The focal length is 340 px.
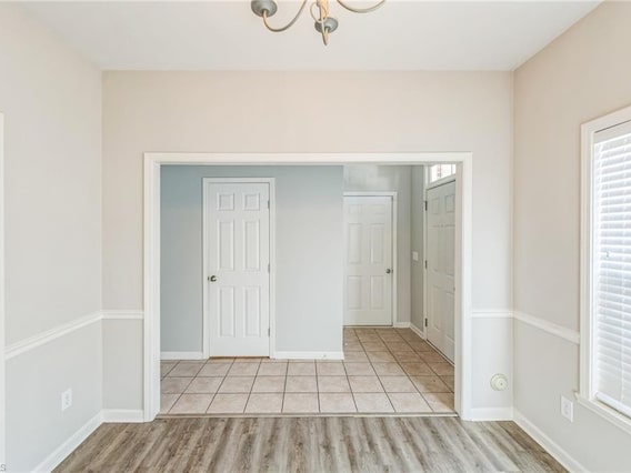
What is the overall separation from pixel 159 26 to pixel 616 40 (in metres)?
2.48

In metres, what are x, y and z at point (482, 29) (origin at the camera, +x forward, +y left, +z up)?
(2.04, -1.01, 1.25)

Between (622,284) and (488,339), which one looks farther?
(488,339)

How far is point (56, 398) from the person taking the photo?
6.80 feet

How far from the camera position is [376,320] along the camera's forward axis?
5.09 meters

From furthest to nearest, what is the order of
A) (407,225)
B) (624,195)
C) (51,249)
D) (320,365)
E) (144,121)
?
(407,225), (320,365), (144,121), (51,249), (624,195)

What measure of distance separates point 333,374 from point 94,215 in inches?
99.3

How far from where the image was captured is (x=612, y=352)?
1.80 meters

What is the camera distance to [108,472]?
6.55 ft

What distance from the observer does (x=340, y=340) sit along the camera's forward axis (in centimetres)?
382

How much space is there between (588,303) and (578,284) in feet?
0.41

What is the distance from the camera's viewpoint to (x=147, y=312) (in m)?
2.52

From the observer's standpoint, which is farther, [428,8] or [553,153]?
[553,153]

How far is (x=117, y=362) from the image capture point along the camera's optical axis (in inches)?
99.2

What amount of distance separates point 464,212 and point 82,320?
285 cm

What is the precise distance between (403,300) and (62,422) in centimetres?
417

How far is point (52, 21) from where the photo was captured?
1961 mm

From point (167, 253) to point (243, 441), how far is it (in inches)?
90.1

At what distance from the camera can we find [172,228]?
3814 millimetres

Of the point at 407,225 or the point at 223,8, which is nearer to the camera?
the point at 223,8

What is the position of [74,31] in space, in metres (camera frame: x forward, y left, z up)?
(2.06, 1.47, 1.25)

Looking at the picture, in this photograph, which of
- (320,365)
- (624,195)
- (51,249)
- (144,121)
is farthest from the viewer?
(320,365)

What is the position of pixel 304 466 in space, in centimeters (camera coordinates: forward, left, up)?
(204, 6, -139)
